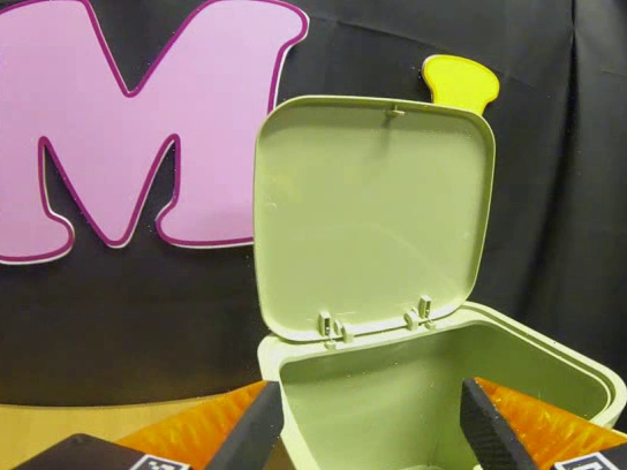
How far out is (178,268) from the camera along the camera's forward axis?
1.267ft

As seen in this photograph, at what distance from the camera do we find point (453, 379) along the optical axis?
1.039ft

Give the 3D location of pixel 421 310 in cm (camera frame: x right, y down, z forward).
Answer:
(8.9, 7.3, 29.3)

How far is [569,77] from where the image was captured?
0.619 metres

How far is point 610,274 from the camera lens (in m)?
0.627

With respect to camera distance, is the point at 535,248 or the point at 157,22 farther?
the point at 535,248

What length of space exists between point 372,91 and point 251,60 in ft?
0.506

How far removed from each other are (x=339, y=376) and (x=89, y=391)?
358mm

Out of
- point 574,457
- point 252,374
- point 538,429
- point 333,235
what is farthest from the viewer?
point 252,374

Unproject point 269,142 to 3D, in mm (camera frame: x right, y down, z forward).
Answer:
(-29, -66, 224)

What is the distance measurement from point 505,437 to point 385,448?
1.065 feet

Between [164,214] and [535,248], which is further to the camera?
[535,248]

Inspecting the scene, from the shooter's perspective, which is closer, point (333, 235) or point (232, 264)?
point (333, 235)

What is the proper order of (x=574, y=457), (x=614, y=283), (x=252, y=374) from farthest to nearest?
(x=614, y=283), (x=252, y=374), (x=574, y=457)

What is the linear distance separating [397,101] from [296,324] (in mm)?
197

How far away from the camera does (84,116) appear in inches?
11.26

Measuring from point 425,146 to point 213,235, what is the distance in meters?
0.242

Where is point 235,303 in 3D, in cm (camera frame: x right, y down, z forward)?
(-9.5, 9.4, 43.3)

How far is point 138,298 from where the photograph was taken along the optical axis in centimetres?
37.6

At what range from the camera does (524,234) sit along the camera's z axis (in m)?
0.680

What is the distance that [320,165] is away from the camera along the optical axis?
9.41 inches

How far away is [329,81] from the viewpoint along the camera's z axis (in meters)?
0.381

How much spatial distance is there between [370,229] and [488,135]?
0.136 m
